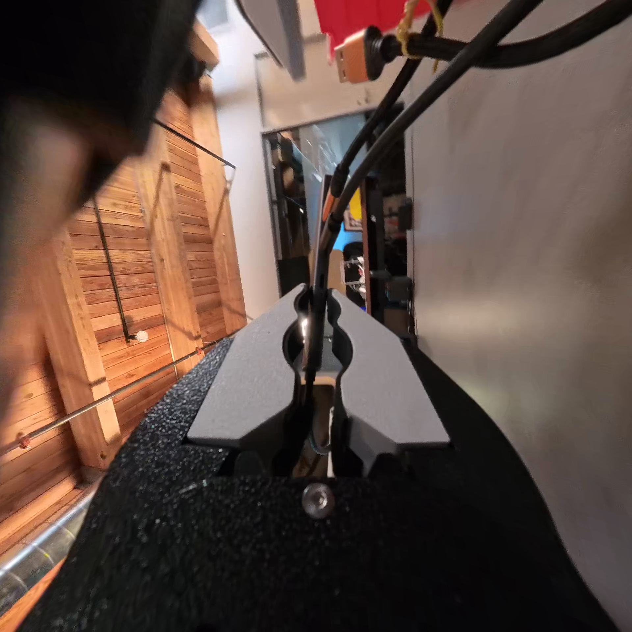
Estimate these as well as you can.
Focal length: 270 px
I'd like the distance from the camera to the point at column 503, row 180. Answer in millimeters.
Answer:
127 millimeters
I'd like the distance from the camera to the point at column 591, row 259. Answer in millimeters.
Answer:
75 millimeters
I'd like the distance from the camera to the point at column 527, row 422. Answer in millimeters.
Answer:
111 millimeters
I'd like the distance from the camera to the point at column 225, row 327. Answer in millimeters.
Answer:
4607 millimeters
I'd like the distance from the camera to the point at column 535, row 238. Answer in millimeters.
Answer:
102 millimeters
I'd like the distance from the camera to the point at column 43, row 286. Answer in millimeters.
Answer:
2051 millimeters
